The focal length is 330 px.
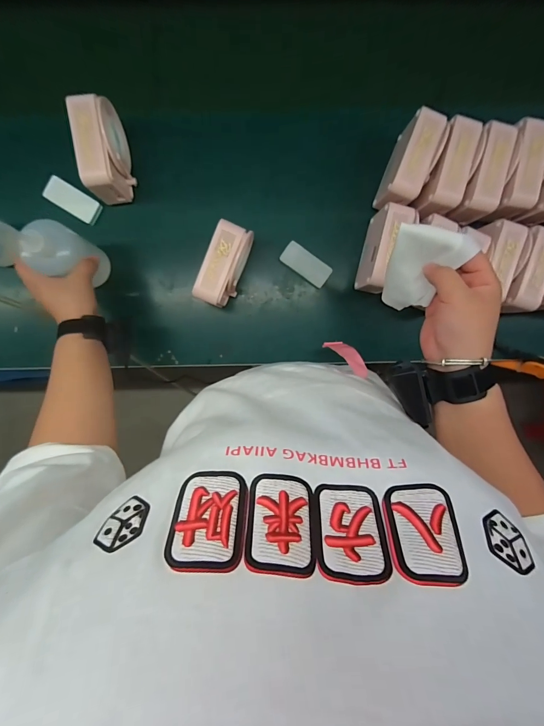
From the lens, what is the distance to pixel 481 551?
0.612ft

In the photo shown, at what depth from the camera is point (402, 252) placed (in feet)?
1.147

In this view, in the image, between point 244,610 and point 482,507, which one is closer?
point 244,610

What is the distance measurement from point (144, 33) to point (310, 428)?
716 mm

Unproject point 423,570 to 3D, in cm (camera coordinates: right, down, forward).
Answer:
(8.0, 10.9, 17.4)

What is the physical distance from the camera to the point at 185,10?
1.832 feet

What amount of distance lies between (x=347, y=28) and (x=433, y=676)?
83.7cm

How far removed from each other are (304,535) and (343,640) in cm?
4.9

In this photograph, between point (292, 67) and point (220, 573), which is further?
point (292, 67)

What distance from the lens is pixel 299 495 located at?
20.4 centimetres

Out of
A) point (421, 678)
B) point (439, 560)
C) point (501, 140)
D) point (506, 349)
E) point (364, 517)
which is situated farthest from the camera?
point (506, 349)

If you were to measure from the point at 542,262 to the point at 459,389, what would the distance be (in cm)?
34.0

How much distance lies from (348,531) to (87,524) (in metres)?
0.160

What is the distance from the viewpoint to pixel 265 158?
67.0 centimetres

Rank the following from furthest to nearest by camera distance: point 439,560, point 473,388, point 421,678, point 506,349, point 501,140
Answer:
1. point 506,349
2. point 501,140
3. point 473,388
4. point 439,560
5. point 421,678

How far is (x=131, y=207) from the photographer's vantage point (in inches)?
24.31

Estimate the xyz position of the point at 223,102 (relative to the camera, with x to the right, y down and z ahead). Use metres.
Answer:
(-0.092, -0.490, 0.622)

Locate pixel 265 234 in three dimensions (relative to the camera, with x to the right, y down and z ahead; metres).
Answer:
(-0.013, -0.269, 0.692)

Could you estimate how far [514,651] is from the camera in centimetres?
15.7

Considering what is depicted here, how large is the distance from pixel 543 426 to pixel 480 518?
1468 millimetres

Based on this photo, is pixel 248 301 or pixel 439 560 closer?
pixel 439 560

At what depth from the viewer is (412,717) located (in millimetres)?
136

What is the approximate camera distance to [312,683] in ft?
0.458
